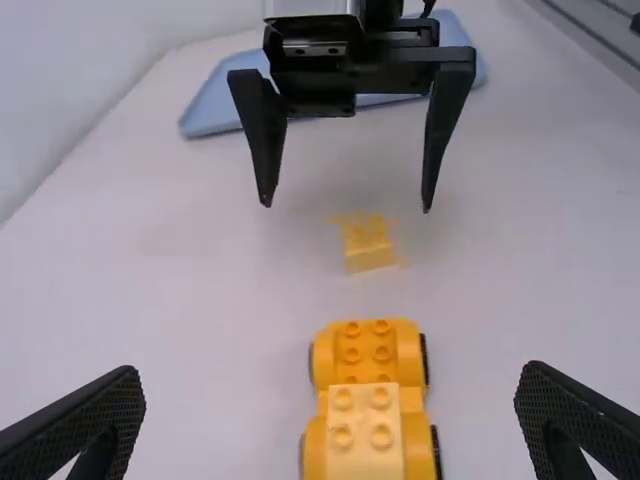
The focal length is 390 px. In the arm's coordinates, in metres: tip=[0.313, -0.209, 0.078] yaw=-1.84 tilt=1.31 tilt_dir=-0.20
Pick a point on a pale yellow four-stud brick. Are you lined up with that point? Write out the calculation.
Pale yellow four-stud brick: pixel (363, 433)
Where the gripper would land if lowered vertically: below the picture
Offset right in the picture ~ -0.006 m
Offset up in the picture ~ 0.019 m
Picture right, in the arm's axes = (cos(yaw), sin(yaw)) = (cos(-1.84), sin(-1.84)) = (-0.266, -0.964)
Picture up, in the arm's axes = (-sin(yaw), cos(yaw)) = (0.964, -0.266)
Move = offset right * picture right + offset up * picture up = -0.006 * (-0.266, -0.964) + 0.019 * (0.964, -0.266) = (0.020, 0.001) m
Target = tip + move = (0.313, -0.209) + (0.020, 0.001) = (0.333, -0.208) m
Length of the move = sqrt(0.020**2 + 0.001**2) = 0.02002 m
Lined up (within 0.02 m)? 0.02002 >= 0.02, so no
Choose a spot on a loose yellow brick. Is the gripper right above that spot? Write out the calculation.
Loose yellow brick: pixel (368, 251)
Where the gripper would land if lowered vertically: below the picture
Offset right in the picture ~ 0.002 m
Offset up in the picture ~ 0.146 m
Picture right, in the arm's axes = (cos(yaw), sin(yaw)) = (cos(-1.84), sin(-1.84)) = (-0.266, -0.964)
Picture up, in the arm's axes = (-sin(yaw), cos(yaw)) = (0.964, -0.266)
Move = offset right * picture right + offset up * picture up = 0.002 * (-0.266, -0.964) + 0.146 * (0.964, -0.266) = (0.140, -0.041) m
Target = tip + move = (0.313, -0.209) + (0.140, -0.041) = (0.453, -0.250) m
Length of the move = sqrt(0.140**2 + (-0.041)**2) = 0.146 m
Lined up (within 0.02 m)? 0.146 >= 0.02, so no
